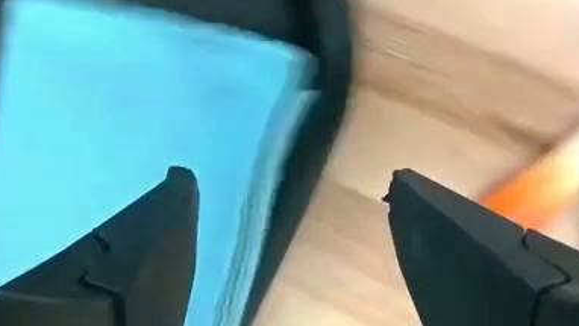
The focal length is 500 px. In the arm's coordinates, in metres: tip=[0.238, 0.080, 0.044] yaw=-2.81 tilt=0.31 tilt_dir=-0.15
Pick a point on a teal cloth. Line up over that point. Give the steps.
Teal cloth: at (141, 90)
Where the gripper would land: (340, 130)
Offset right in the picture ≈ -0.070 m
Offset up in the picture ≈ 0.010 m
Picture right, in the arm's axes = (cos(yaw), sin(yaw)) = (cos(-2.81), sin(-2.81)) = (-0.946, -0.326)
Picture up, in the arm's axes = (-sin(yaw), cos(yaw)) = (0.326, -0.946)
Move = offset right · picture right + offset up · picture up = -0.070 · (-0.946, -0.326) + 0.010 · (0.326, -0.946) = (0.069, 0.013) m
Goal = tip + move = (0.238, 0.080) + (0.069, 0.013) = (0.307, 0.093) m
Length of the move = √(0.069² + 0.013²) = 0.070 m
Lined up before the move (within 0.02 m)? 0.070 ≥ 0.02, so no
